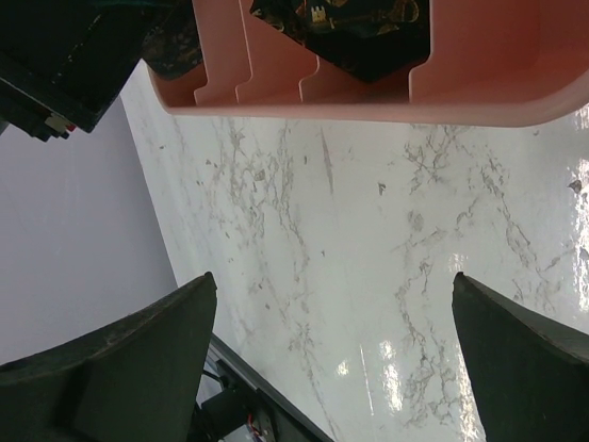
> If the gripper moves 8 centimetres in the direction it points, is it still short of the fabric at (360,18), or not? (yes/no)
No.
